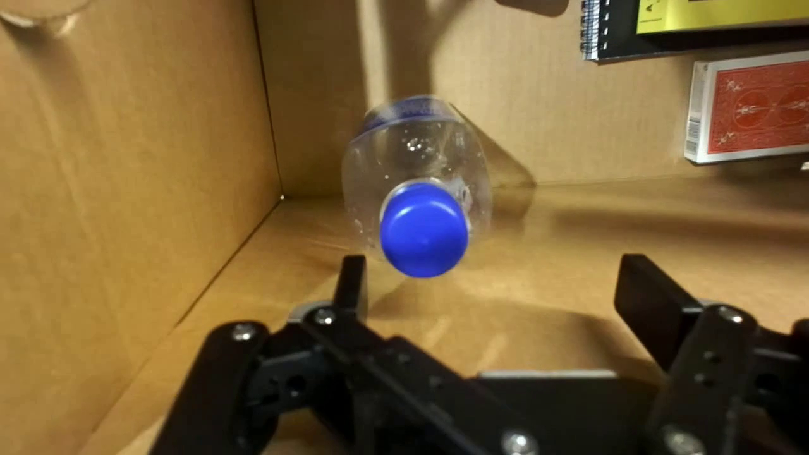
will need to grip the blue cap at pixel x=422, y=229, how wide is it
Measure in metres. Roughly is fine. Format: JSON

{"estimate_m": 0.03}

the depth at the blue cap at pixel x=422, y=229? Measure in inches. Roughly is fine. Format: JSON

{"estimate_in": 6}

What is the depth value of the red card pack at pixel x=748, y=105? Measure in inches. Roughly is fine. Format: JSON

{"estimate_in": 12}

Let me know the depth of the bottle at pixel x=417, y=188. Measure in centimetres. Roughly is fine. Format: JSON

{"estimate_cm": 16}

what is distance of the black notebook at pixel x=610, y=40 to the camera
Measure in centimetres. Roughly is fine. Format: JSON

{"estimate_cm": 29}

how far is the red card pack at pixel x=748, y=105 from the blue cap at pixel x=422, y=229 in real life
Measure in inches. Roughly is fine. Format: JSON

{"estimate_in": 11}

